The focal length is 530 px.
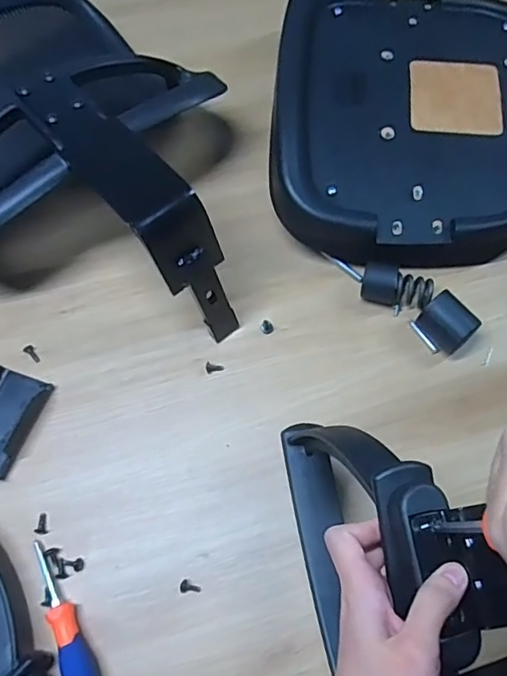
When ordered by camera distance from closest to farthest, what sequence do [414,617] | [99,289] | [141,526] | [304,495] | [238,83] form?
1. [414,617]
2. [304,495]
3. [141,526]
4. [99,289]
5. [238,83]

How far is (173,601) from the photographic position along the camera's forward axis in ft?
1.888

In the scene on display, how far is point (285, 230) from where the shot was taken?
0.755 meters

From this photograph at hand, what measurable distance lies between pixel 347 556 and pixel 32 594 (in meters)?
0.433

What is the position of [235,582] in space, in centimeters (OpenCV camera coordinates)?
(-2.1, 28.1, 58.5)

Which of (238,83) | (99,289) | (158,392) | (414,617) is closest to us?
(414,617)

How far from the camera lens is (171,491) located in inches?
24.97

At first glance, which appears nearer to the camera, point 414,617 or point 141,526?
point 414,617

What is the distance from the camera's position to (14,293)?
2.521 ft

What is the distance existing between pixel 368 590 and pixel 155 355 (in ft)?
1.580

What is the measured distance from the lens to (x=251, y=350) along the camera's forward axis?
0.703 m

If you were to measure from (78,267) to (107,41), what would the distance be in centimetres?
40.0

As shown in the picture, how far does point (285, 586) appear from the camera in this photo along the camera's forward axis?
0.578 m

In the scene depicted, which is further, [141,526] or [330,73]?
[330,73]

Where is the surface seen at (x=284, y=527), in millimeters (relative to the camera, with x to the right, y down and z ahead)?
(37, 225, 606)

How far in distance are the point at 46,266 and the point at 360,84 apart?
19.84 inches

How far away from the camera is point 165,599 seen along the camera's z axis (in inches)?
22.76

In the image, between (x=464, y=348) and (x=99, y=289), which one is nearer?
(x=464, y=348)

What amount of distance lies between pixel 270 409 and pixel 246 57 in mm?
596

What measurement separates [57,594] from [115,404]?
0.755 feet

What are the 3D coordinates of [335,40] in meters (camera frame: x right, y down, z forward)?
(0.122, -0.422, 0.812)

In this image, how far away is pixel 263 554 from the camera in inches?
23.49

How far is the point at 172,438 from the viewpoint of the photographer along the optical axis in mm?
663
